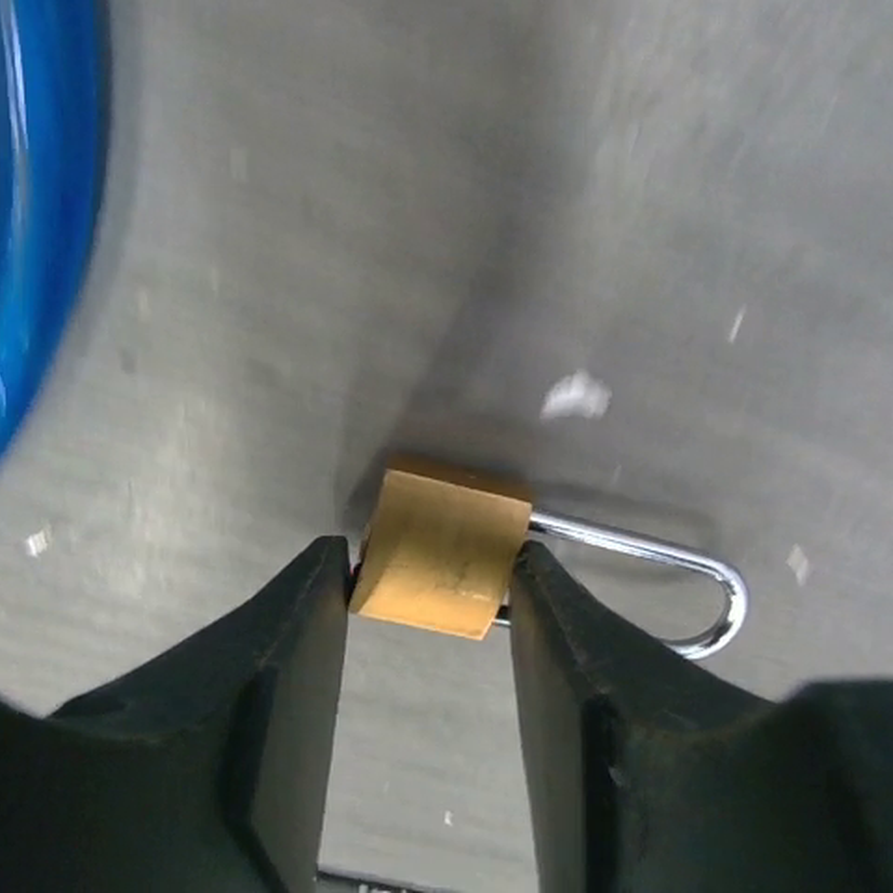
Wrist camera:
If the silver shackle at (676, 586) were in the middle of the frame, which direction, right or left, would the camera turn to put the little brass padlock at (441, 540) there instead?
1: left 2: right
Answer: 1
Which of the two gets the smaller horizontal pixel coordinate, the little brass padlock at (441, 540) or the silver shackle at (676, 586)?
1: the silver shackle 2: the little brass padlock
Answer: 2
